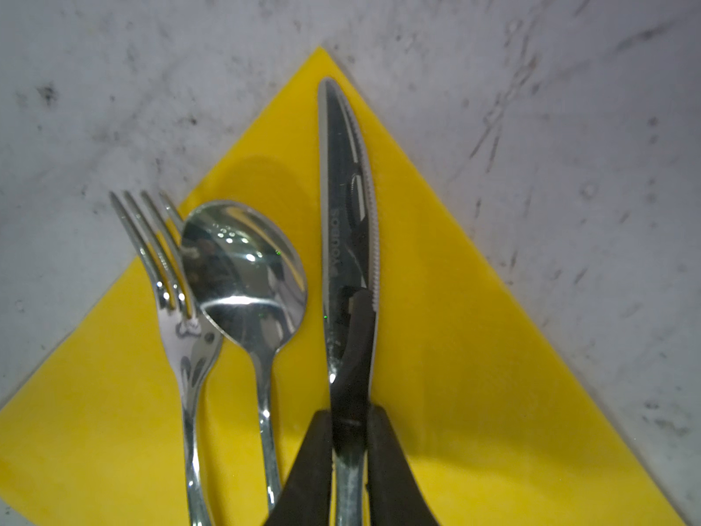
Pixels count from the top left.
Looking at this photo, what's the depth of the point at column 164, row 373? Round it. Roughly 0.10 metres from the viewpoint.
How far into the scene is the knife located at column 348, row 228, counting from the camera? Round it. Roughly 0.08 metres from the viewpoint.
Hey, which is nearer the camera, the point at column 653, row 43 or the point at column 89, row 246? The point at column 653, row 43 is closest.
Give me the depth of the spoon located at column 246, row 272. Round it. Estimated at 0.08 metres.
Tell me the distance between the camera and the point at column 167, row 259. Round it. The camera is 0.09 metres from the point at column 167, row 259.
